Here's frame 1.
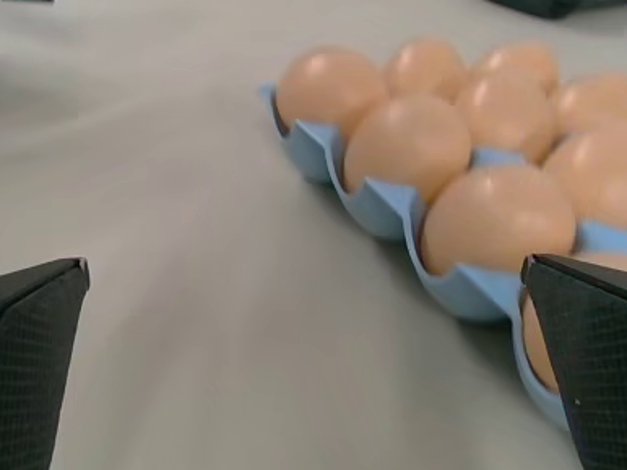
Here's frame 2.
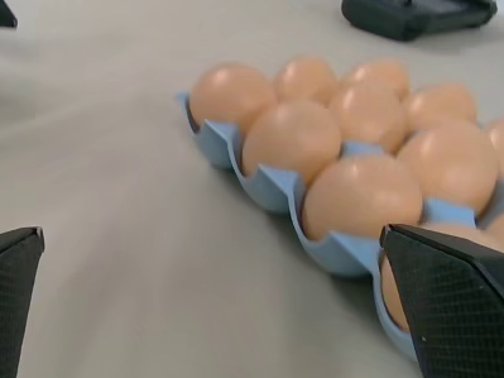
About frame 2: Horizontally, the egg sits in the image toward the right.
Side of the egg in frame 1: right.
